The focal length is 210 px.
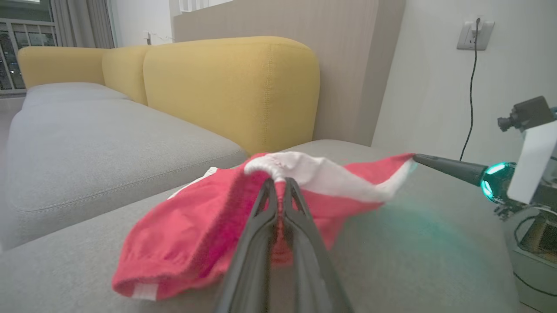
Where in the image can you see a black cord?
[471,104]

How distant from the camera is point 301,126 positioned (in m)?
0.788

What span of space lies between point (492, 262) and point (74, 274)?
0.482m

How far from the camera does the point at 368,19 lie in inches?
26.27

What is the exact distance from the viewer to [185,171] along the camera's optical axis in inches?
21.04

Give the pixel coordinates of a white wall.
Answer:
(434, 87)

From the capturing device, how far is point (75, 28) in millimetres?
2450

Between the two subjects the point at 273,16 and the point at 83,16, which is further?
the point at 83,16

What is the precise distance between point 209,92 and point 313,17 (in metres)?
0.489

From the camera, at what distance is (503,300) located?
210 mm

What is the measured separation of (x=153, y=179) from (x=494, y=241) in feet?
2.056

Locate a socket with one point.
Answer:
(471, 34)

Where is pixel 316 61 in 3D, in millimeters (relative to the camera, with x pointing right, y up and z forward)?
(138, 312, 748)

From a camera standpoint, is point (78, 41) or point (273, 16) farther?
point (78, 41)

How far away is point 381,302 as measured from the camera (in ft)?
0.642

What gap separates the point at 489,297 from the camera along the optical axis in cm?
21.3

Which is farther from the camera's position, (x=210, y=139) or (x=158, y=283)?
(x=210, y=139)

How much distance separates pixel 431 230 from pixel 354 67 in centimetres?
60.4

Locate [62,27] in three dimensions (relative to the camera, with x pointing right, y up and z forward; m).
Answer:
(-2.542, 1.461, 2.375)

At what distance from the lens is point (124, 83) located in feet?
5.254
